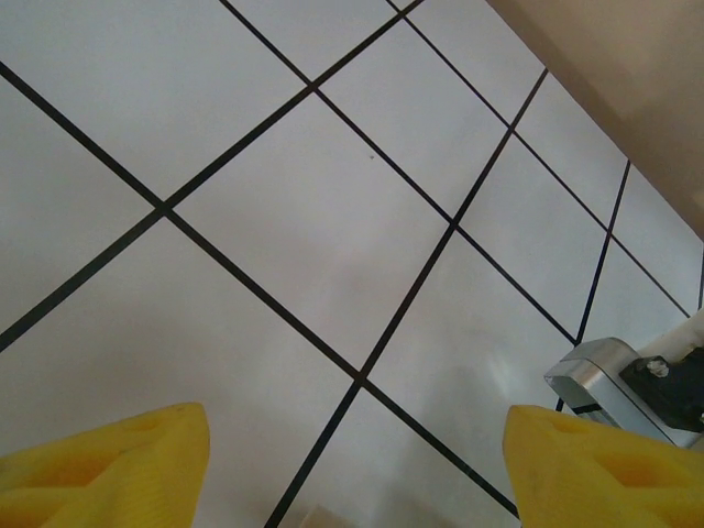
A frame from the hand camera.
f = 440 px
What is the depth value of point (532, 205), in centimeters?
Around 26.8 cm
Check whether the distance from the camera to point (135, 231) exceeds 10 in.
No
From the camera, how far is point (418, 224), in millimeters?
Around 217 mm
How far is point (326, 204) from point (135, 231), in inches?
Around 3.1 in
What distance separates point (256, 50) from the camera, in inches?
Around 8.1 in
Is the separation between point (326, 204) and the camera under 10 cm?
No
